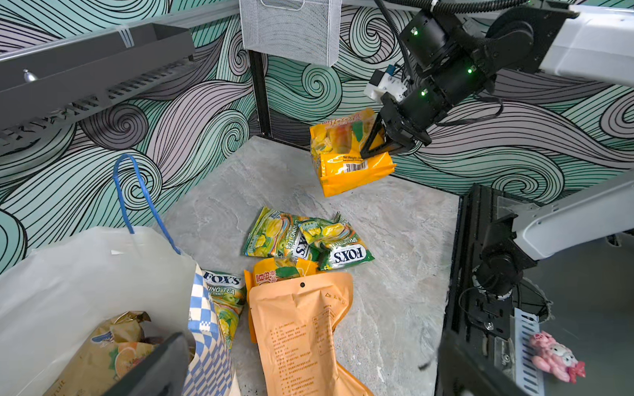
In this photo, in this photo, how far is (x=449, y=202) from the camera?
71.2 cm

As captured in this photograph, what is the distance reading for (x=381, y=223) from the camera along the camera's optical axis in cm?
66.2

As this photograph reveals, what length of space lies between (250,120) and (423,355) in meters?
0.828

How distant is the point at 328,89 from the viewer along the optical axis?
0.803 m

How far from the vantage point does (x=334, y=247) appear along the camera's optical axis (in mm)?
539

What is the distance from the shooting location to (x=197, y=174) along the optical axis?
2.591 feet

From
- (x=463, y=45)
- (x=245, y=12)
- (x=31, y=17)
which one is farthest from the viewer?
(x=245, y=12)

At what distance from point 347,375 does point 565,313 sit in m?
0.449

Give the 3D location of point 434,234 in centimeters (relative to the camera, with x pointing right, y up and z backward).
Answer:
(28.5, -8.2, -63.8)

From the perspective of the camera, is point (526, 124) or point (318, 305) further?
point (526, 124)

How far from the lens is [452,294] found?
534mm

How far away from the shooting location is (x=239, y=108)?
2.848 ft

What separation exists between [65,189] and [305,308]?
0.524m

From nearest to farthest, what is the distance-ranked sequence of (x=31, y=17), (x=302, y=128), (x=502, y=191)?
1. (x=31, y=17)
2. (x=502, y=191)
3. (x=302, y=128)

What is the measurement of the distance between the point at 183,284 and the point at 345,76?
2.147 ft

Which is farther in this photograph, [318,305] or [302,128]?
[302,128]

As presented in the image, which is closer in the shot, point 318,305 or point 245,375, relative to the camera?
point 318,305

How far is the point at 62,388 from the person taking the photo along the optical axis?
1.220 ft

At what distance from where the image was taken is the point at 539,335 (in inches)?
17.50

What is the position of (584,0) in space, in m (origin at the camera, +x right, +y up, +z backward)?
(0.494, 0.343, -0.485)

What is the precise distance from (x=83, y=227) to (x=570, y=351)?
3.179ft

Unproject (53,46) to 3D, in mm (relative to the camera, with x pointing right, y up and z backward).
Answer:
(-422, 228, -402)

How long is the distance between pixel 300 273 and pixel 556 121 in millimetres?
654
